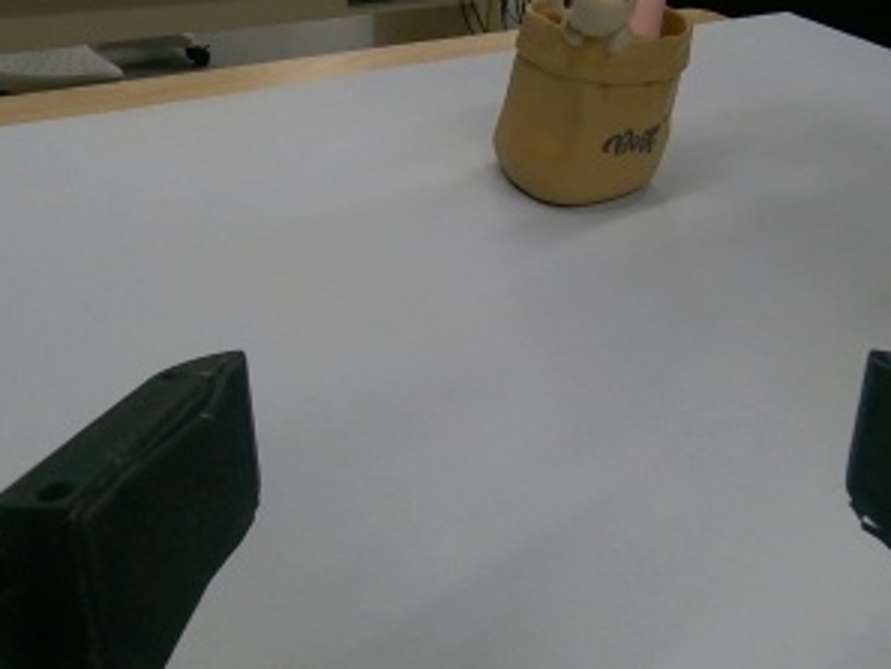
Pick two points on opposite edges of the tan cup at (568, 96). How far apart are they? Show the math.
True size ≈ 7.3 cm
Endpoints: (512, 83), (667, 119)
Size in the image = √((667 - 512)² + (119 - 83)²) = 159 px
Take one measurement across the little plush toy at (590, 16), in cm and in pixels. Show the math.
True size ≈ 2.4 cm
Endpoints: (565, 16), (628, 16)
Size in the image = 628 - 565 = 63 px
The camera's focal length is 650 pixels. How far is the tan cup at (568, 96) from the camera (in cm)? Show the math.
Depth = focal length × true size / size in the image = 650 × 7.3 / 159 = 29.8 cm
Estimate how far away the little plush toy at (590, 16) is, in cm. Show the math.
Depth = focal length × true size / size in the image = 650 × 2.4 / 63 = 24.8 cm
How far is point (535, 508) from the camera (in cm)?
18.4
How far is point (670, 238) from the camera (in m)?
0.300
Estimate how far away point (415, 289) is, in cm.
25.5
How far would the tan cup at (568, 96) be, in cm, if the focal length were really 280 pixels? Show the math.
Depth = focal length × true size / size in the image = 280 × 7.3 / 159 = 12.9 cm
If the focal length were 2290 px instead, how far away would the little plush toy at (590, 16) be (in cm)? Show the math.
Depth = focal length × true size / size in the image = 2290 × 2.4 / 63 = 87.2 cm
